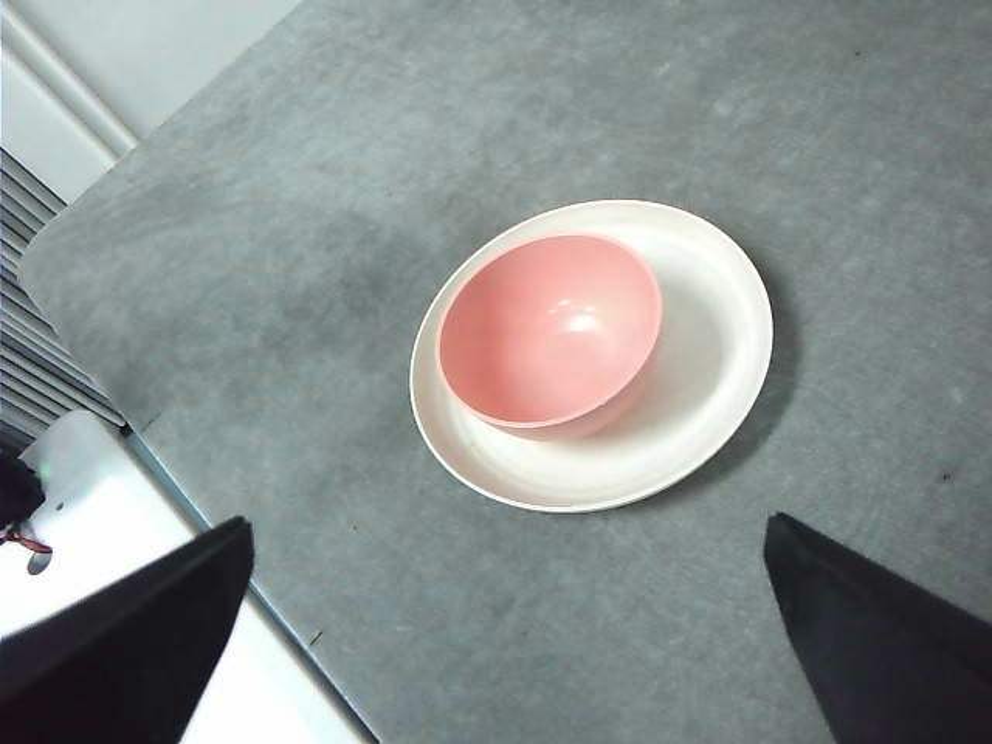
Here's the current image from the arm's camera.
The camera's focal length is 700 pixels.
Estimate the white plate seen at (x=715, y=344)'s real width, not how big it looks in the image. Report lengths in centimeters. 20.2 cm
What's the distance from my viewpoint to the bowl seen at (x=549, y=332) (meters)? 0.408 m
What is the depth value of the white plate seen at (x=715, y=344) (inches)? 14.8 in
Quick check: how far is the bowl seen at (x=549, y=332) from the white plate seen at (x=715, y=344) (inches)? 3.7 in
